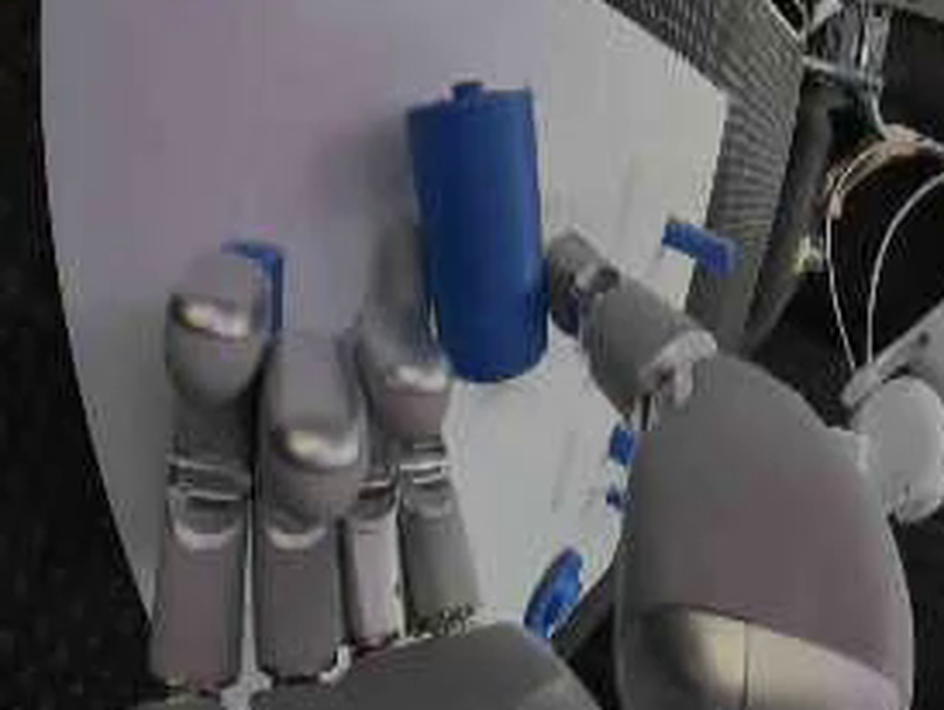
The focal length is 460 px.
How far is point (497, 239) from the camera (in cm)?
11.5
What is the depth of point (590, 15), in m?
0.16
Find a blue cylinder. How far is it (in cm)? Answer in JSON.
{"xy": [470, 153], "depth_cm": 10.6}
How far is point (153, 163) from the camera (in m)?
0.08
